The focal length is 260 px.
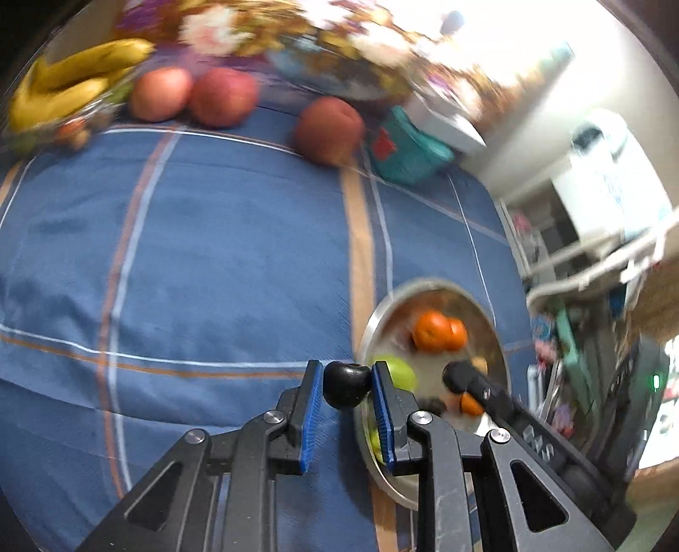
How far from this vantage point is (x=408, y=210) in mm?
316

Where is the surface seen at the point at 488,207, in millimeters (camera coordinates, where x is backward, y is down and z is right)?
(-495, -205, 326)

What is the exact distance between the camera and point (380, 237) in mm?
265

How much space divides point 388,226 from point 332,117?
0.444 feet

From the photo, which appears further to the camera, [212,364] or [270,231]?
[270,231]

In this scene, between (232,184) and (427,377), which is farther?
(427,377)

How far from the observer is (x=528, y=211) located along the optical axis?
639 mm

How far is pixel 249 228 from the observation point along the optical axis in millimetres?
201

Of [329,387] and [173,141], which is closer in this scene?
[329,387]

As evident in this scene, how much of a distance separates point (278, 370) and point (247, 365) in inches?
0.92

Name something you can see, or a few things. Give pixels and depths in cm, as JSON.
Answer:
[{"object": "steel bowl", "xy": [364, 339], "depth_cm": 19.2}, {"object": "blue cloth", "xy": [211, 254], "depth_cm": 18.0}, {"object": "small dark plum", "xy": [346, 383], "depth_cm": 10.8}, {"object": "teal box", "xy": [407, 151], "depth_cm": 27.6}]

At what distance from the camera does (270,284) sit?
19.7cm

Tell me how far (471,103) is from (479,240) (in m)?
0.24

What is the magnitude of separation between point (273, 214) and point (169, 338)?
0.442 ft

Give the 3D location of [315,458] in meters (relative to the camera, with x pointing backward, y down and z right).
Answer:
(-0.169, 0.120, -0.021)

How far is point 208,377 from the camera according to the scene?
154 mm

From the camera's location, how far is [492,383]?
133 mm

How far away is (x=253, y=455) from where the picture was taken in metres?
0.06
